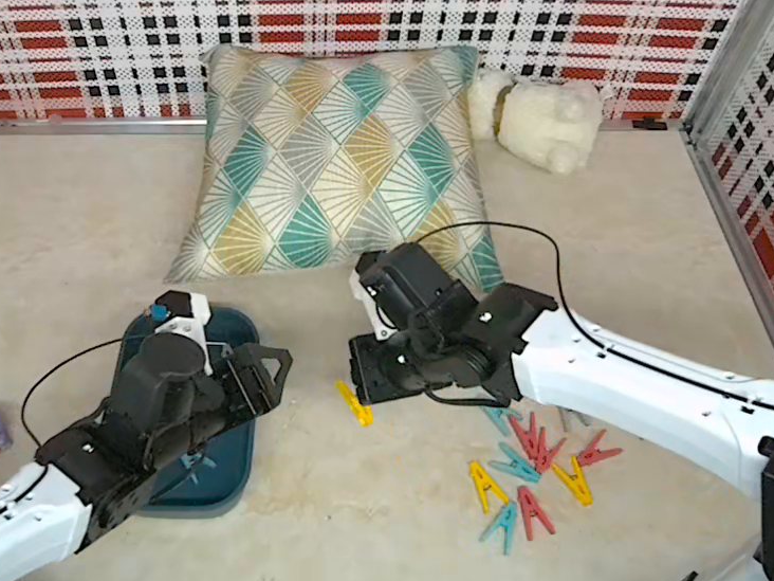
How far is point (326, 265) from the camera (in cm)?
95.6
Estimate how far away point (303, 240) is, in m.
0.943
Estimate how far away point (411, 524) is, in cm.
84.3
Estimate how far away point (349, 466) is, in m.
0.889
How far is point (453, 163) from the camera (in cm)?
99.5
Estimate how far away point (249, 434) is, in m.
0.837
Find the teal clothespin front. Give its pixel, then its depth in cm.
(505, 519), 83.2 cm
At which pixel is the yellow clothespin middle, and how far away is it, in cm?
(485, 488), 85.8 cm
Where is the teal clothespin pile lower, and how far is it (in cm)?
(512, 464), 88.1 cm
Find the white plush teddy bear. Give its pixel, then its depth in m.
(536, 127), 1.130 m
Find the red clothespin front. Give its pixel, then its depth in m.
(532, 511), 0.842 m
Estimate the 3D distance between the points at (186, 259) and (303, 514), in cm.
32.4
